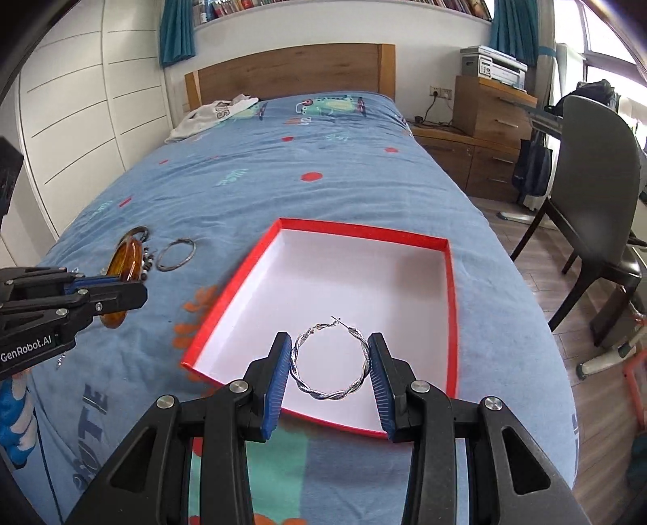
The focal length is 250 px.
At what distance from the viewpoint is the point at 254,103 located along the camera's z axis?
1.228m

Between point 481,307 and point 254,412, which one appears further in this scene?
point 481,307

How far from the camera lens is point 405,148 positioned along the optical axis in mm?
696

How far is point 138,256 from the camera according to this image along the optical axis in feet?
0.437

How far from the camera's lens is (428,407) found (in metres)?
0.065

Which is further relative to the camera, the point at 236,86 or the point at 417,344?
the point at 236,86

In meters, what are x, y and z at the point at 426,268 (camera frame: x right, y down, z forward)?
(0.109, -0.007, 0.264)

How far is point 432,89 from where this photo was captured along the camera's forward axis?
4.296 ft

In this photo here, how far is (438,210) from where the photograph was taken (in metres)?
0.376

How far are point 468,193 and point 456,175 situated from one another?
0.178 metres

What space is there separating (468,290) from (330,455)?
0.219 meters

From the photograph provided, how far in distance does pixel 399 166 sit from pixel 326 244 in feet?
1.189

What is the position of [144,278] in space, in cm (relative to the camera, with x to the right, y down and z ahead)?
(-26.5, 0.5, 28.7)

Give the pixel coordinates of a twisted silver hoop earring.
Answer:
(324, 394)

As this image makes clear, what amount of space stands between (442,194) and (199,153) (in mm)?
843

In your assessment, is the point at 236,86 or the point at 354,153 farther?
the point at 236,86

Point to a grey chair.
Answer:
(595, 194)

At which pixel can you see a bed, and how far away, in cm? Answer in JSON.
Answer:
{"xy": [364, 194], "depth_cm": 41.0}

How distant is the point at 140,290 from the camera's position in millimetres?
125

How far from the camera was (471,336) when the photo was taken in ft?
0.684
